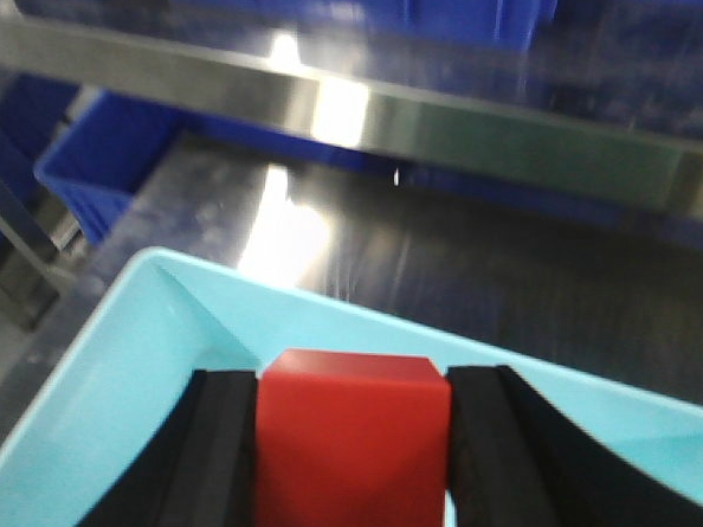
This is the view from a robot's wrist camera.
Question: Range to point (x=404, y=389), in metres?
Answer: Around 0.103 m.

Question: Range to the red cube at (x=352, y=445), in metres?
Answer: Around 0.103 m.

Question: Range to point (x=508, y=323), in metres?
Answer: Around 0.415 m.

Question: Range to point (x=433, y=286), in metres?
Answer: Around 0.440 m.

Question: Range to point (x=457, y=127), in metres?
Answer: Around 0.384 m.

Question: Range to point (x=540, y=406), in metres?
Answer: Around 0.098 m.

